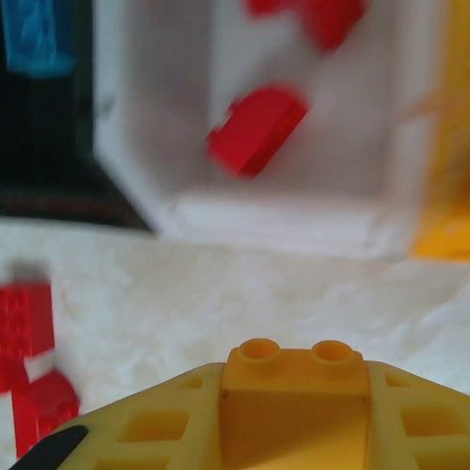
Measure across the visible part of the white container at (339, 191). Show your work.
Real span ~ 12.6 cm
Edge pixels: (96, 128), (431, 128)
Span in the image = 431 - 96 = 335 px
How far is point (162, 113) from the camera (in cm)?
17.1
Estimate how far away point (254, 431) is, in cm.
8.0
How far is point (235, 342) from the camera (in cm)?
23.1
